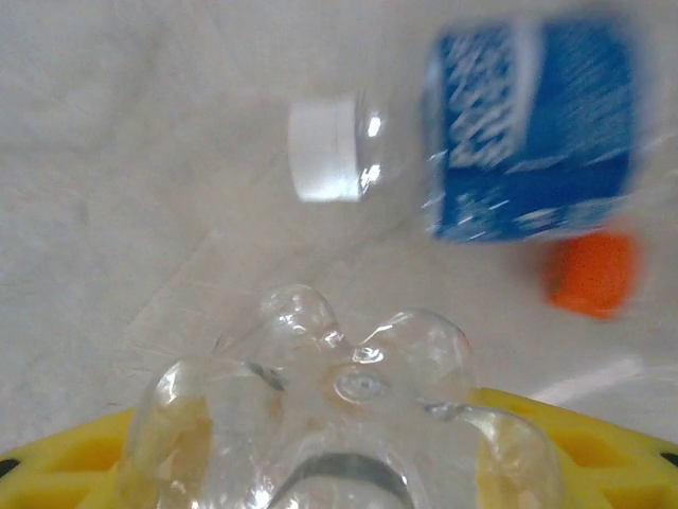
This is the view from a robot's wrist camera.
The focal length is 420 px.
Work out how much farther the orange cap near (591, 274) lies from the camera than the blue-labelled bottle near (530, 127) does. I need it in centimeters. 3.5 centimeters
How far off is the blue-labelled bottle near (530, 127) from the surface at (66, 116)? I need it in centimeters. 17.9 centimeters
So how far away from us is the surface at (66, 116) in this picture? I need it in centimeters. 17.4 centimeters
Looking at this photo, what's the depth of the surface at (140, 242)? I need it in centimeters. 17.9 centimeters
How far from the camera would you say the surface at (39, 408) is? I need it in centimeters. 19.6 centimeters
is the surface at (565, 181) nearer to camera compared to the surface at (252, 274)
True or false? true
